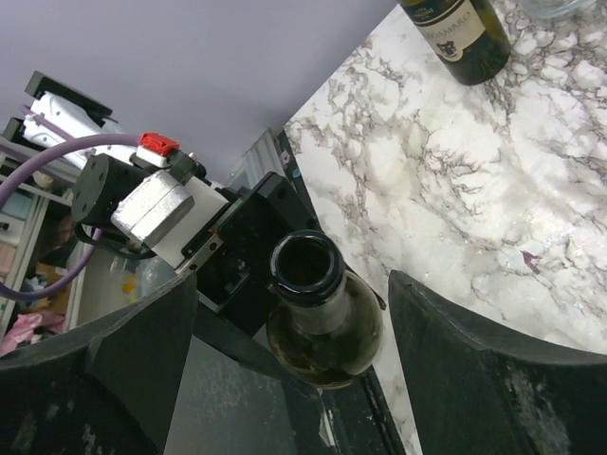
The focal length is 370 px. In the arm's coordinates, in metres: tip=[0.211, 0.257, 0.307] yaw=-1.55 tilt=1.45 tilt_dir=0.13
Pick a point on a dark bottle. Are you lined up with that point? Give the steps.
Dark bottle: at (321, 291)
Where the gripper would land if it went straight down: (291, 278)
Gap right in the picture ≈ 0.011 m
Gap up in the picture ≈ -0.006 m
Picture right, in the arm's axes = (cos(yaw), sin(yaw)) = (cos(-1.55), sin(-1.55)) = (0.021, -1.000)
Picture up, in the arm's axes = (-sin(yaw), cos(yaw)) = (1.000, 0.021)
Move = gap right × picture right + gap up × picture up = 0.011 × (0.021, -1.000) + (-0.006) × (1.000, 0.021) = (-0.006, -0.011) m
Target = tip + move = (0.211, 0.257) + (-0.006, -0.011) = (0.205, 0.246) m
Distance to move = √((-0.006)² + (-0.011)²) = 0.013 m
Lined up (within 0.02 m)? 0.013 < 0.02, so yes
